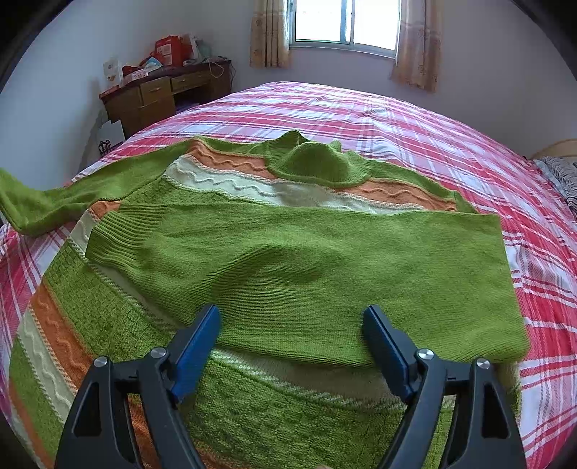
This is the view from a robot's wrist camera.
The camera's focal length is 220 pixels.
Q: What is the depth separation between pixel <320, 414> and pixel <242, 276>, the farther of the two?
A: Seen from the camera, pixel <242, 276> lies further off than pixel <320, 414> by about 0.040 m.
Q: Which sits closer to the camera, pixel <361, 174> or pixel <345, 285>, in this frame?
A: Comparing how far pixel <361, 174> and pixel <345, 285> are from the camera, the nearer is pixel <345, 285>.
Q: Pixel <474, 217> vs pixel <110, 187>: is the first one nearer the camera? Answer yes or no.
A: Yes
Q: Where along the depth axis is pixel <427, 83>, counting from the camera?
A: Pixel <427, 83> lies at roughly 1.025 m from the camera.
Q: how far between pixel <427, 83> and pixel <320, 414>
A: In the real scene, pixel <427, 83> and pixel <320, 414> are separated by 1.870 m, point to point.
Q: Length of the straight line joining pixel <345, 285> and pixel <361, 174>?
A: Pixel <345, 285> and pixel <361, 174> sit about 0.141 m from each other.
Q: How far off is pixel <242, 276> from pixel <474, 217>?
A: Pixel <474, 217> and pixel <242, 276> sit about 0.206 m from each other.
